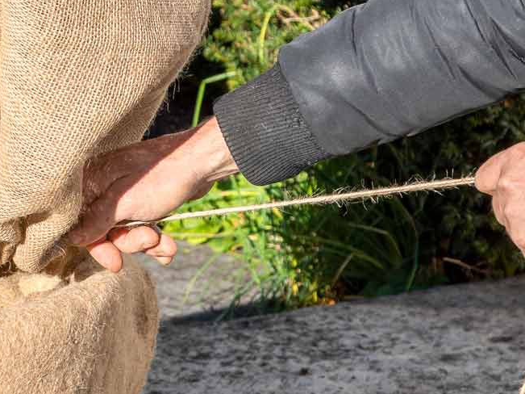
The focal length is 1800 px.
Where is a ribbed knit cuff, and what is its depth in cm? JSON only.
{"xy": [266, 129], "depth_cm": 174.1}
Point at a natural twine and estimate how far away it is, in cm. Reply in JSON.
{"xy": [316, 199], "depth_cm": 179.0}
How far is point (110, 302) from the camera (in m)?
1.692
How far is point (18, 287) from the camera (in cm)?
170.7
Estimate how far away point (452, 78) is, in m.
1.691
